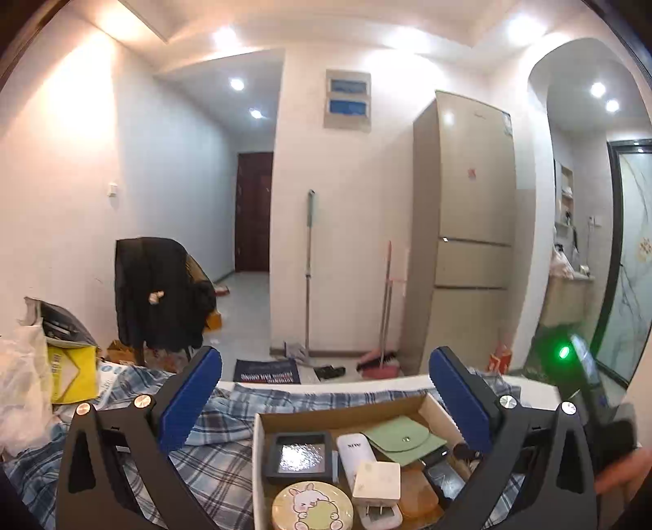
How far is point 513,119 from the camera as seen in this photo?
1.156m

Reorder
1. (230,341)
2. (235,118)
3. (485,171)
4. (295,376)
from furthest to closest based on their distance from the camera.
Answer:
(235,118) → (230,341) → (295,376) → (485,171)

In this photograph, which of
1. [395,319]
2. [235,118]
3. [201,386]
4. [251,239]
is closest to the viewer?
[201,386]

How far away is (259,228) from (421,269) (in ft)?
10.963

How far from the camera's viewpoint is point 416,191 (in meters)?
1.459

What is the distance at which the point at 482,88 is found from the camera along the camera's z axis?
1336 mm

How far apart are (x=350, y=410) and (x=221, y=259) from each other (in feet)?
12.602

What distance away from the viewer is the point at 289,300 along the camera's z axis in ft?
5.587

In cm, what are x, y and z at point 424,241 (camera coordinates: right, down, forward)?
(56.8, -19.2, 136.2)

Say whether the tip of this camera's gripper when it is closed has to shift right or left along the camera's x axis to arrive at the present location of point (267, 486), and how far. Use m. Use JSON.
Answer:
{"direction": "left", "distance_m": 0.061}

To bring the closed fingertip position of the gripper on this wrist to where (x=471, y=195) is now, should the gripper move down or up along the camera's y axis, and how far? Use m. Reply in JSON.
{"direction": "up", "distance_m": 0.442}

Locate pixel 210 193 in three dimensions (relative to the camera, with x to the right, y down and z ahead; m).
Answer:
(-1.620, -1.148, 3.138)

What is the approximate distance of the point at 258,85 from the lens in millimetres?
1994

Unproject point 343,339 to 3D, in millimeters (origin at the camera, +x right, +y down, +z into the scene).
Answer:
(126, 459, 1754)

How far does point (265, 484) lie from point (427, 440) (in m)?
0.191

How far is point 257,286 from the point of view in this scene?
3569 mm

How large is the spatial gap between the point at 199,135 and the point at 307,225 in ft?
7.479

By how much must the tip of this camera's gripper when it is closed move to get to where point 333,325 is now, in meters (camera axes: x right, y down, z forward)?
(0.058, 0.314, 1.600)

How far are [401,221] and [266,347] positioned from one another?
1380 millimetres

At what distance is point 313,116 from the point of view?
145.2cm

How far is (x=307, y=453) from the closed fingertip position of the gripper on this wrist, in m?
0.192

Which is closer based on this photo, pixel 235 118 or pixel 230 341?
pixel 230 341

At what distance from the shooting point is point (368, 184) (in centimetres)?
154.6

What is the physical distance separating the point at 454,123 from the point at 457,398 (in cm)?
138.7

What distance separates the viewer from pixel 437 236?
45.83 inches

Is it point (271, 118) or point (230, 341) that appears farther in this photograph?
point (271, 118)

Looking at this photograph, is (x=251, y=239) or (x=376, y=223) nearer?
(x=376, y=223)
